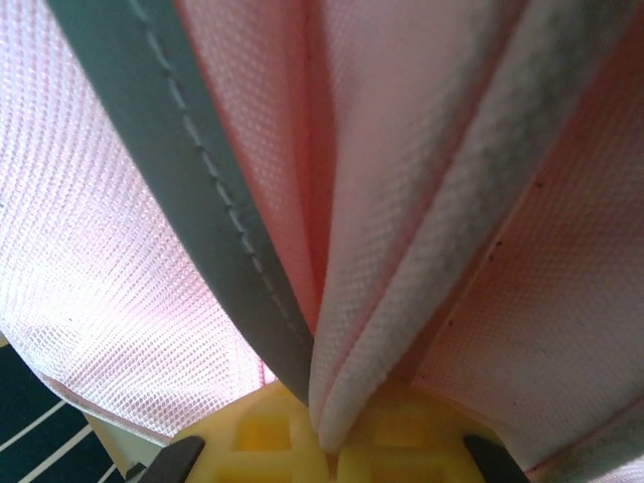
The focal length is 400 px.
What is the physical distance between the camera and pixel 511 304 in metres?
0.07

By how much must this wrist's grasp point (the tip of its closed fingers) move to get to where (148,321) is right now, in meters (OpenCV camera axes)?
(-0.051, -0.013, 0.018)

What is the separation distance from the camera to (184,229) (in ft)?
0.20

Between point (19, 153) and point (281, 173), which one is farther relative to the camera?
point (19, 153)

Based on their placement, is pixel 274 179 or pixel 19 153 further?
pixel 19 153

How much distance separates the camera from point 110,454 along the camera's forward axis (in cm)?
58.0

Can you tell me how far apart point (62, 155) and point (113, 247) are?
0.03 metres

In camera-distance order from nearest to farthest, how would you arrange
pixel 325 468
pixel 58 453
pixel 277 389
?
pixel 325 468 → pixel 277 389 → pixel 58 453

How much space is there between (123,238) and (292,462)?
71mm

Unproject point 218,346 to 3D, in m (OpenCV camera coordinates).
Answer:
(-0.027, 0.027, 0.106)

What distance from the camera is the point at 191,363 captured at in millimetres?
114

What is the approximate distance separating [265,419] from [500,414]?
1.97 inches

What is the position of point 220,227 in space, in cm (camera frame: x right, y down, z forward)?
(-1.6, -0.3, 6.2)

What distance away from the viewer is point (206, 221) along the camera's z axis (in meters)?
0.06

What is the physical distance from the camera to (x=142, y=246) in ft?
0.33

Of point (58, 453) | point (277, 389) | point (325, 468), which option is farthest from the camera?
point (58, 453)

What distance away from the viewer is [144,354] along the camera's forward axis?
0.12 meters

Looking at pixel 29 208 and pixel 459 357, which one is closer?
pixel 459 357

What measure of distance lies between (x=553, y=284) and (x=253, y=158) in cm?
5.8

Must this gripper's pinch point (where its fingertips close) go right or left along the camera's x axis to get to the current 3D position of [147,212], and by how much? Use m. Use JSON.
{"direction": "left", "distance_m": 0.043}

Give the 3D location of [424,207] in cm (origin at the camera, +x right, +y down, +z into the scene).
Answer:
(1.3, -0.5, 5.1)

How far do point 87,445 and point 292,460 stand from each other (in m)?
0.66

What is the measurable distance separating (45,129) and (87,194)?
1.6 centimetres

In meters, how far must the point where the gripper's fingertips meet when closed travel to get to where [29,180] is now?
0.09

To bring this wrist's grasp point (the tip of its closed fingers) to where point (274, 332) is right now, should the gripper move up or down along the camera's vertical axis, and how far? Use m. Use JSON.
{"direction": "up", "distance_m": 0.019}

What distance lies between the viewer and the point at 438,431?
0.06 meters

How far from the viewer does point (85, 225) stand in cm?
10.1
